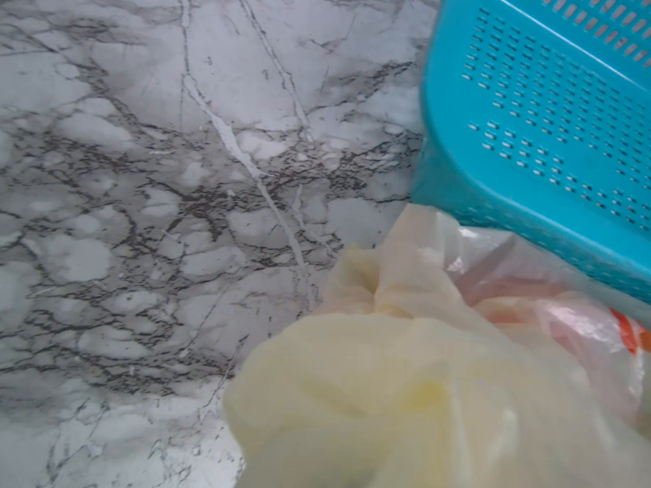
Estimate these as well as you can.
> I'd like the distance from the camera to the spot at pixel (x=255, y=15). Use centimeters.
I'd say 20.4 cm.
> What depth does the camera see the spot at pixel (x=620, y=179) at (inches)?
I'd say 9.0 in.
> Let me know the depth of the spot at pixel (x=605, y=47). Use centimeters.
It's about 24.4 cm away.
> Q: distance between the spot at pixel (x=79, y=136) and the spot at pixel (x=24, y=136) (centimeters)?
2.3 cm or so.
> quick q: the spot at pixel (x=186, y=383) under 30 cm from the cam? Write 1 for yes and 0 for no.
1
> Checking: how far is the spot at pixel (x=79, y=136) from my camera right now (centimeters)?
I'd estimate 17.3 cm.
